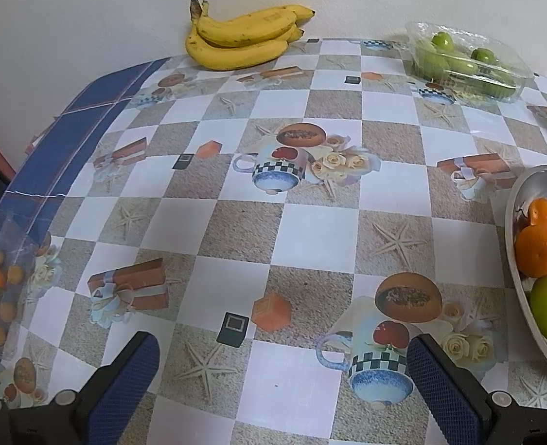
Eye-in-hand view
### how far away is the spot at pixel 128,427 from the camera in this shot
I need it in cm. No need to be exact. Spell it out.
eighteen centimetres

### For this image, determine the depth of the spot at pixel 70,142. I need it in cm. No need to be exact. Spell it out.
forty-four centimetres

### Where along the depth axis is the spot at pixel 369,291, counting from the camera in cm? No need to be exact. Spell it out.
twenty-one centimetres

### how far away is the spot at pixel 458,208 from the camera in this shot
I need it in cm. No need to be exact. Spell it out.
twenty-four centimetres

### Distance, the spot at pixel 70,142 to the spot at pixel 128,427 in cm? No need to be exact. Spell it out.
forty-eight centimetres

